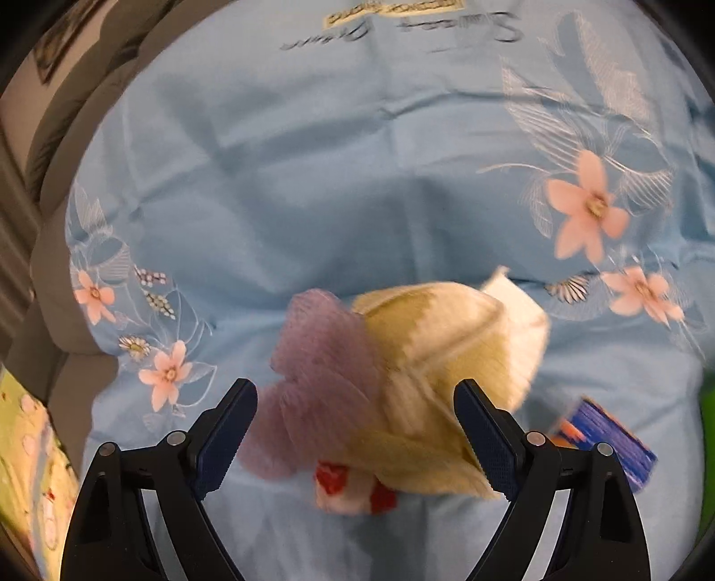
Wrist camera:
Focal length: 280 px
farthest of the surface at (182, 464) and the surface at (405, 267) - the surface at (405, 267)
depth separation the surface at (439, 160) to the surface at (376, 277) - 8.5 centimeters
the surface at (512, 485) distance to camera - 5.6 centimeters
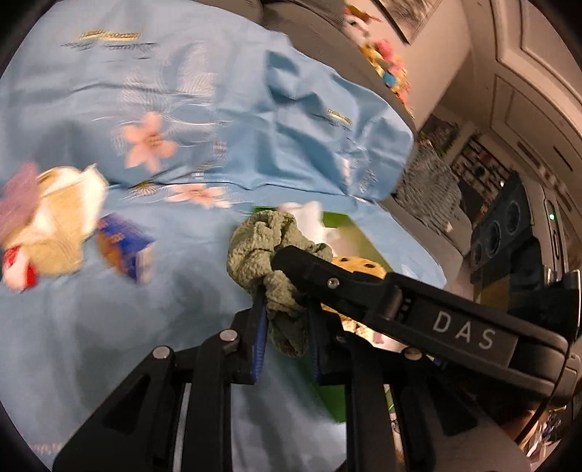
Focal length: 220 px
farthest of the surface at (158, 199) and the surface at (418, 251) - the surface at (418, 251)
the surface at (195, 237) distance to camera - 28.0 centimeters
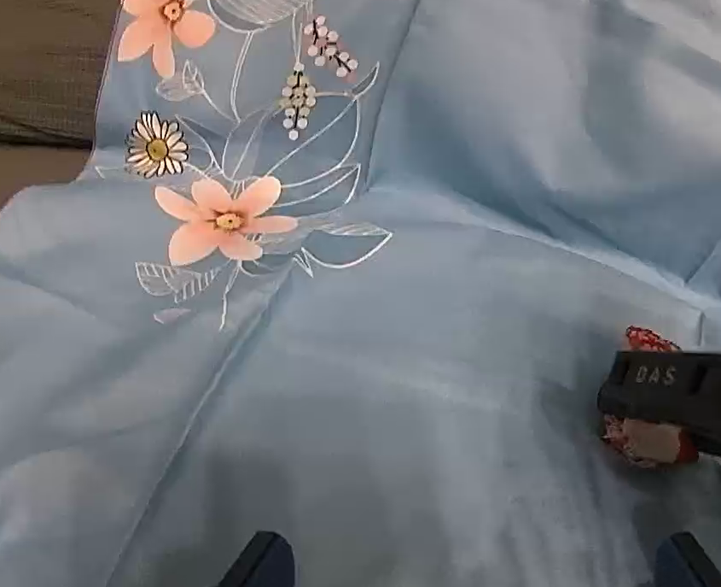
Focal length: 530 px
farthest of the surface at (85, 441) and the surface at (229, 220) - the surface at (229, 220)
the surface at (499, 179) distance to camera - 35.4 centimeters
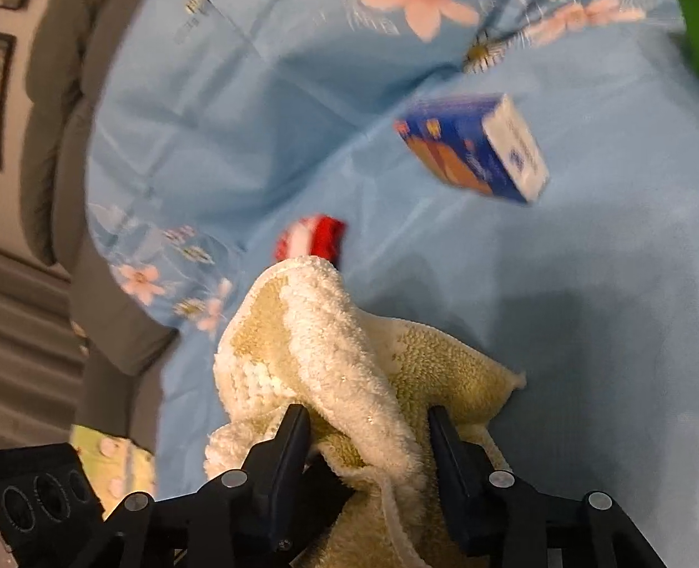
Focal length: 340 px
farthest of the surface at (220, 61) and the surface at (226, 307) - the surface at (226, 307)
the surface at (400, 363) distance to camera - 11.3 centimeters
